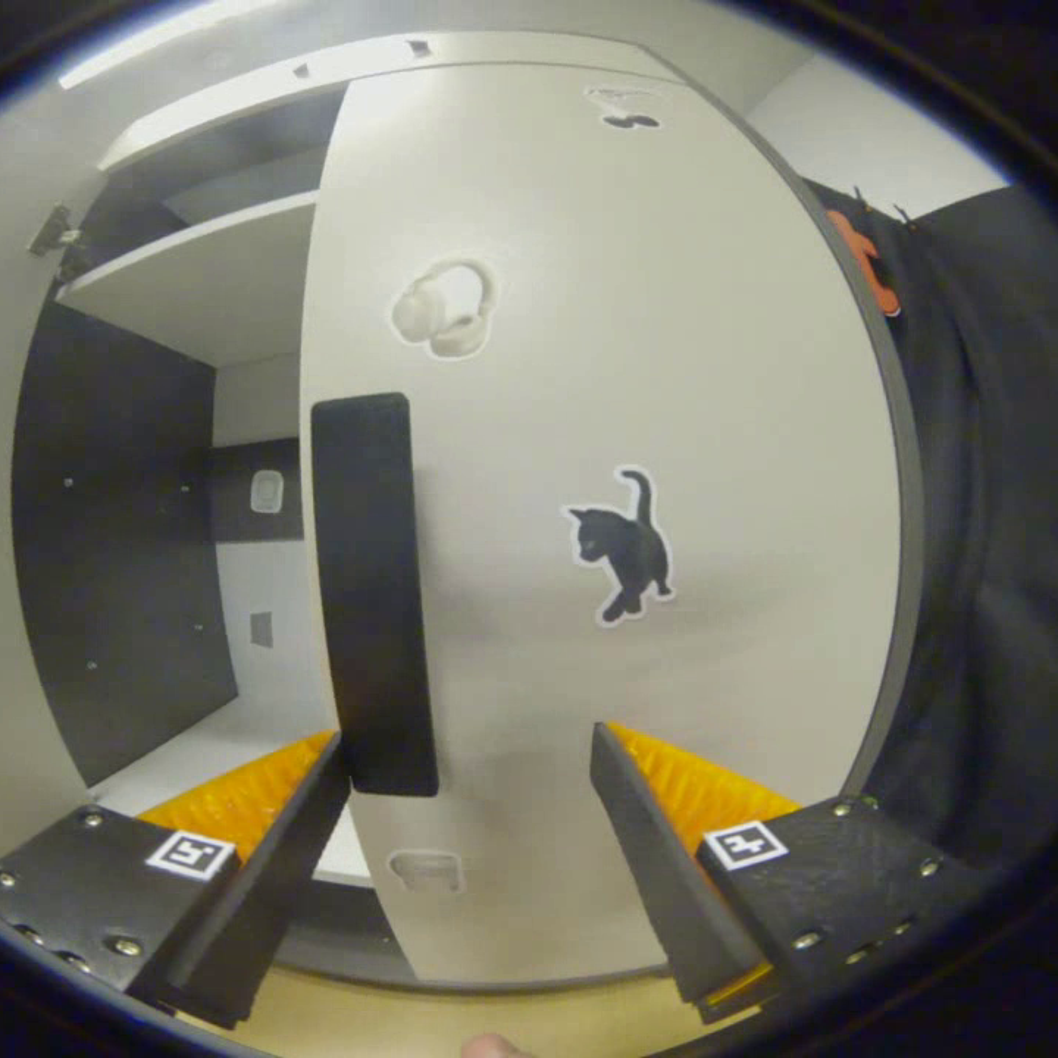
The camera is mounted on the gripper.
Prompt: Estimate the black handle's real width, not how big it looks in the image. [cm] A rough figure will do. Write numbers in words.
Response: three centimetres

Prompt: Roughly how far is the dark back panel at pixel column 124, row 559 from the black handle at pixel column 373, row 588 in the actual scene? [cm] A rough figure will do. Write numbers in words.
Response: thirty-four centimetres

Prompt: How far from the camera would you say the white shelf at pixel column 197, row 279 is? [cm] A rough figure will do. Write numbers in words.
Response: twenty-eight centimetres

